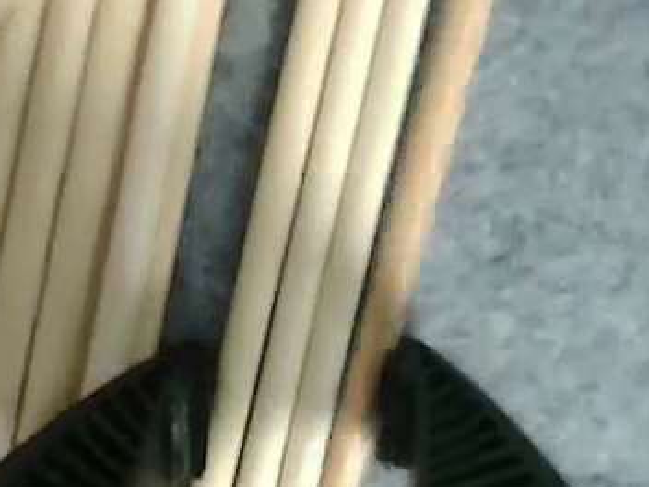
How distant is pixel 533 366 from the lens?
126 millimetres

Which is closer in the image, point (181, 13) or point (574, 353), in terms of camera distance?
point (181, 13)

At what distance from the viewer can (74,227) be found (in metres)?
0.108

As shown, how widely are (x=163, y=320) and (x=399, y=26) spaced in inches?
2.03

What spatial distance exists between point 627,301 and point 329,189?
48 mm

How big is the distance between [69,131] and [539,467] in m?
0.070

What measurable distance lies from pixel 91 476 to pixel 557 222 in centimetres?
7.3

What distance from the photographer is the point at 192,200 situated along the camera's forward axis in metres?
0.112

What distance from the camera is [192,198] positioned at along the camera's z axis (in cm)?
11.2

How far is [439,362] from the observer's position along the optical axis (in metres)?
0.114

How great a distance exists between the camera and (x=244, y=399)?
11.8cm

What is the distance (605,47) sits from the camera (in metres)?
0.119

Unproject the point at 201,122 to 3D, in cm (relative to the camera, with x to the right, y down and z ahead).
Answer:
(-1.7, -1.6, 11.1)

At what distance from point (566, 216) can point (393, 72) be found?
0.110 feet

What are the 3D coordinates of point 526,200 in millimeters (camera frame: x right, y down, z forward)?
(29, -6, 121)

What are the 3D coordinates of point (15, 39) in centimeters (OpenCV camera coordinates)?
(-3.9, -2.6, 10.1)

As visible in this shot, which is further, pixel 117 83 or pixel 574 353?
pixel 574 353

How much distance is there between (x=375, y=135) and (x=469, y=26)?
0.020 m

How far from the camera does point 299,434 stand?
0.120 meters

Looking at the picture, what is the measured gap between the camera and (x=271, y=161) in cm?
11.2
